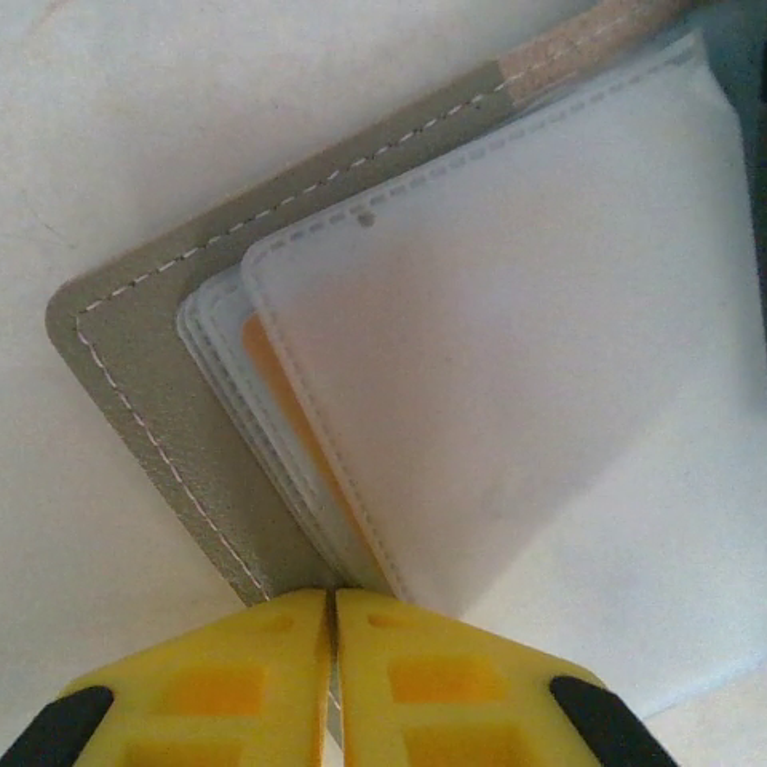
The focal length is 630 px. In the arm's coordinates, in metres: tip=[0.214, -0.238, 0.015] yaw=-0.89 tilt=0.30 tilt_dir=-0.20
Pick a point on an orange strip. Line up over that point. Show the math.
Orange strip: pixel (296, 408)
Spot straight below the gripper: (328, 610)
Error right in the picture: about -0.006 m
Error up in the picture: about 0.036 m
Picture right, in the arm's axes = (cos(yaw), sin(yaw)) = (cos(-0.89), sin(-0.89)) = (0.629, -0.777)
Picture up, in the arm's axes = (-sin(yaw), cos(yaw)) = (0.777, 0.629)
Move = error right * picture right + error up * picture up = -0.006 * (0.629, -0.777) + 0.036 * (0.777, 0.629) = (0.024, 0.027) m
New position = tip + move = (0.214, -0.238) + (0.024, 0.027) = (0.238, -0.211) m
Length of the move = sqrt(0.024^2 + 0.027^2) = 0.036 m
Lined up before moving (within 0.02 m)? 0.036 >= 0.02, so no
